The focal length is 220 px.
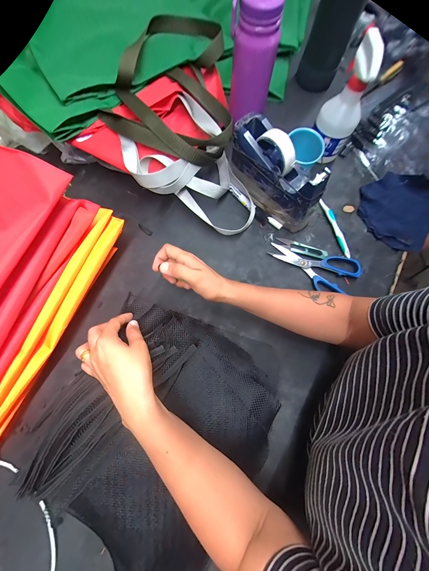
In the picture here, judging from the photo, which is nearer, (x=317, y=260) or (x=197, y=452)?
(x=197, y=452)

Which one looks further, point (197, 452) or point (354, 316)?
point (354, 316)

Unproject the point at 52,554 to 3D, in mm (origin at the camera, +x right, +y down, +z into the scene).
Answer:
(-231, 383, 307)

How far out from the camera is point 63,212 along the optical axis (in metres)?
0.32

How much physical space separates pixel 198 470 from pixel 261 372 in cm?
18.1

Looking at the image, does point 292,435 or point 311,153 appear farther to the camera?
point 311,153

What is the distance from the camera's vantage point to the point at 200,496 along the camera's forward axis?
0.23m

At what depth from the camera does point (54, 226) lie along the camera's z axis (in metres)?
0.32

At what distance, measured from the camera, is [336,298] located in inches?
12.93

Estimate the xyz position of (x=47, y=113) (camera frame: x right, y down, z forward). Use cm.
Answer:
(-29.0, -30.0, 37.6)

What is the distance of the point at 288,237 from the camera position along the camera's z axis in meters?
0.45

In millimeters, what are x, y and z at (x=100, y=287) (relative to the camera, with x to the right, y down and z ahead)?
(-220, 4, 416)

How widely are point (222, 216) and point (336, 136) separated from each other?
0.27 m

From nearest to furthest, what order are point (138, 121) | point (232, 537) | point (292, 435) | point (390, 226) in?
point (232, 537)
point (292, 435)
point (138, 121)
point (390, 226)

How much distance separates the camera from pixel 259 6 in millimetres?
328

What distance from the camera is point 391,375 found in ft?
0.71

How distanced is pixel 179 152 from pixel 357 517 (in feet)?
1.70

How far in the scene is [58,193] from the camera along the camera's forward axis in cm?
28.6

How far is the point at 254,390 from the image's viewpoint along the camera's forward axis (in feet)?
1.11

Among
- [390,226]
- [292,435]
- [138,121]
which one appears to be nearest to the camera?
[292,435]

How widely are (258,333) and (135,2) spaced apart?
767 mm

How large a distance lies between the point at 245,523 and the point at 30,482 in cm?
28.4

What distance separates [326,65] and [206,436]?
740 mm
